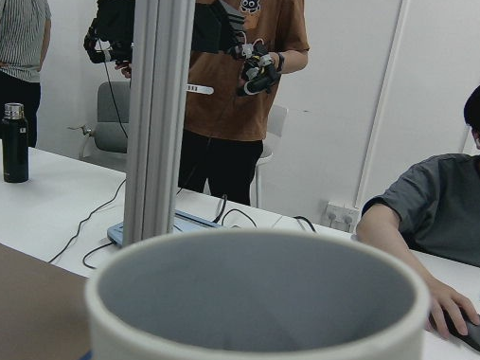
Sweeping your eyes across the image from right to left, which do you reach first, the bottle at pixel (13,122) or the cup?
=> the cup
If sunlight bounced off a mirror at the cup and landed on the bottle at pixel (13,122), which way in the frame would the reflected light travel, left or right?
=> left
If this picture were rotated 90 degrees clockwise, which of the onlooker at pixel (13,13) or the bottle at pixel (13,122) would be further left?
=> the bottle
